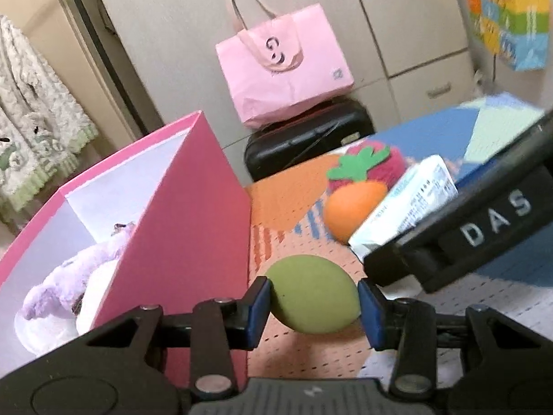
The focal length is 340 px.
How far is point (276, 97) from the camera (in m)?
0.855
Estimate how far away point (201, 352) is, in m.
0.073
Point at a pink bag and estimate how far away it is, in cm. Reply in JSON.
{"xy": [282, 67], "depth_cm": 84.3}
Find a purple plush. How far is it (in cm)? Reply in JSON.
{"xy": [52, 298], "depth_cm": 17.6}
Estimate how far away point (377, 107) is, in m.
1.076
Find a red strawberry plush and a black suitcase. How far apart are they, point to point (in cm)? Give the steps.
Red strawberry plush: pixel (369, 159), depth ≈ 26.6 cm
Black suitcase: pixel (338, 122), depth ≈ 84.4 cm
Offset in the image plane ≈ 17.5 cm
Depth offset = 84.4 - 26.6 = 57.8 cm
Distance = √(offset in the image plane² + depth offset²) = √(17.5² + 57.8²) = 60.4 cm
